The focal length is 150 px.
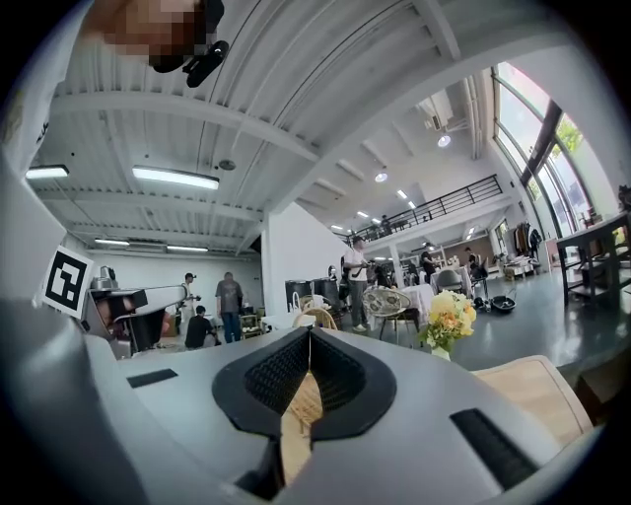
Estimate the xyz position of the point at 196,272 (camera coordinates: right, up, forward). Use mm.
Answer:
(-3588, -580, 3902)

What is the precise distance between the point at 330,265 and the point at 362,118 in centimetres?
372.6

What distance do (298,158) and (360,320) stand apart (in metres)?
2.722

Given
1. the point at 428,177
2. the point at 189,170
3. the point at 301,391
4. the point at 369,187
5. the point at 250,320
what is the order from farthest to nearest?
1. the point at 369,187
2. the point at 428,177
3. the point at 250,320
4. the point at 189,170
5. the point at 301,391

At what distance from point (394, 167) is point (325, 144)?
5.694 m

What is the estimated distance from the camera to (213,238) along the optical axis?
366.2cm

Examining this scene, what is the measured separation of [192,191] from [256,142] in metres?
1.516

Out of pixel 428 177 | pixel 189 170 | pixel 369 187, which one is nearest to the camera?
pixel 189 170

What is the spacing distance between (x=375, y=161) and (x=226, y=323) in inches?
291.52

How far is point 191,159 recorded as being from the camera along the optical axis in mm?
1429

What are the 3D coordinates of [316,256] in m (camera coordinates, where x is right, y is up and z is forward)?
(0.107, -0.085, 4.123)

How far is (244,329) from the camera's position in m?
2.617

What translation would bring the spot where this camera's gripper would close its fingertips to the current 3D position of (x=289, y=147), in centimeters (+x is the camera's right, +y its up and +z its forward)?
(-26.0, 125.2, 135.3)

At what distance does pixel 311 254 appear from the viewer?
155.47 inches

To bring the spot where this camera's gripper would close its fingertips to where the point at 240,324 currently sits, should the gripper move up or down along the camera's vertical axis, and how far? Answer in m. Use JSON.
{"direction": "down", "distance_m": 1.414}

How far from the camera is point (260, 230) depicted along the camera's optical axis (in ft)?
10.811

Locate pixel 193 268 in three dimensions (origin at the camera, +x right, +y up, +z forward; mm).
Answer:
(-3679, -458, 3871)

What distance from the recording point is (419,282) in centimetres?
277.3

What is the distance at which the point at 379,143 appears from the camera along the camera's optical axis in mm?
4529

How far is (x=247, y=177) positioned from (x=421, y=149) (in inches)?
256.33

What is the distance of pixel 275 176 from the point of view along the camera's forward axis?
2.094 m

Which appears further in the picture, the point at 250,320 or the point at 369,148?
the point at 369,148

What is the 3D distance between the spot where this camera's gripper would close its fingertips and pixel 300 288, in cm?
283.6

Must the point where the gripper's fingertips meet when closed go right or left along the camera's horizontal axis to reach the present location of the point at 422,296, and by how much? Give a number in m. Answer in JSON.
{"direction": "right", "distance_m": 1.155}

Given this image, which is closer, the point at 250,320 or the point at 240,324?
the point at 240,324

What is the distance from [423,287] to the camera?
4.794 feet
